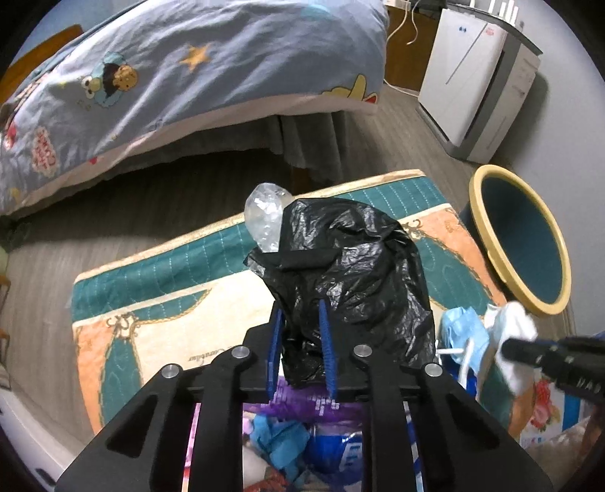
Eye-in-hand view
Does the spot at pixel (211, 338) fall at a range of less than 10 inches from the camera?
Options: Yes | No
Yes

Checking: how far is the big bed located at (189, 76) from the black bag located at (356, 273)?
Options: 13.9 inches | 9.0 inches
13.9 inches

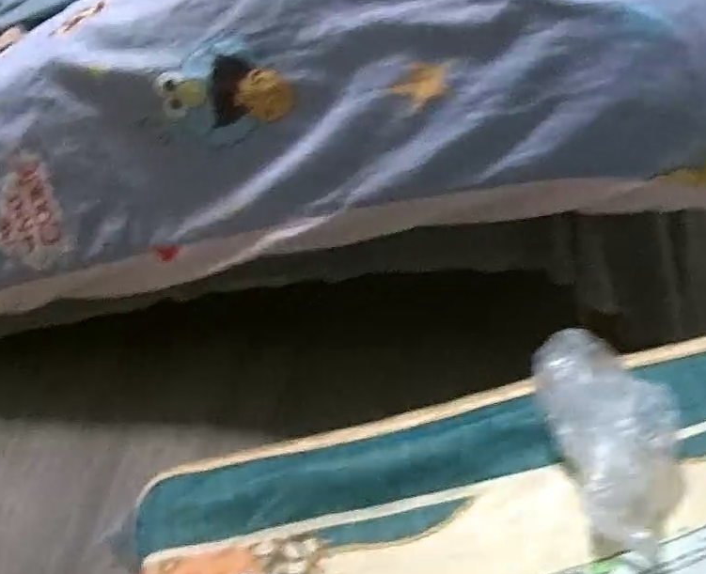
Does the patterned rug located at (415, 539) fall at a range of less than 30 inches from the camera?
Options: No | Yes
Yes

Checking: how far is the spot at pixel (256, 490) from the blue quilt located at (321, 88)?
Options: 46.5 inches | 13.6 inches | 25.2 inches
13.6 inches

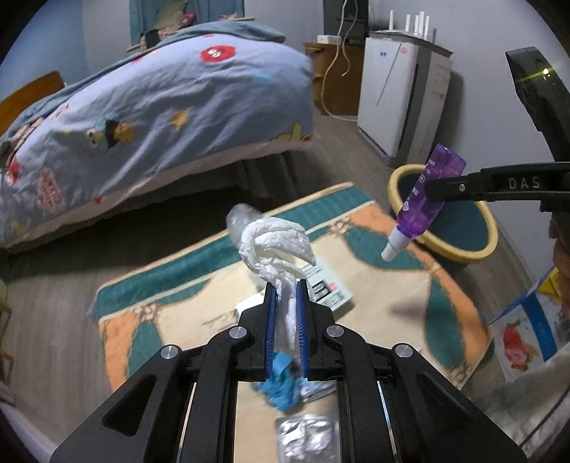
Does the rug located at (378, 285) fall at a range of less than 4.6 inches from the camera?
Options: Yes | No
No

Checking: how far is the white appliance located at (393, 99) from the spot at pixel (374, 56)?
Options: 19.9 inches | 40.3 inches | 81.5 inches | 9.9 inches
9.9 inches

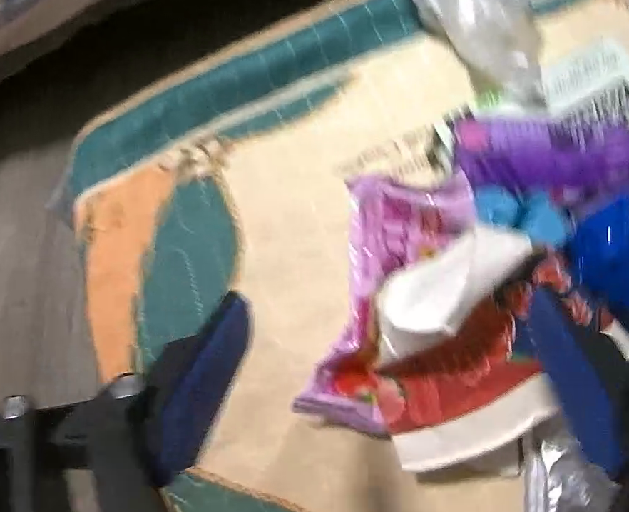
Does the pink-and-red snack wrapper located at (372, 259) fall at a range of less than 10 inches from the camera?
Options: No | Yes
Yes

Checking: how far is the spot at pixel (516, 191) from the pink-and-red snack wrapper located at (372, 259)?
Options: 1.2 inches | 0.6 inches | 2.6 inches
2.6 inches

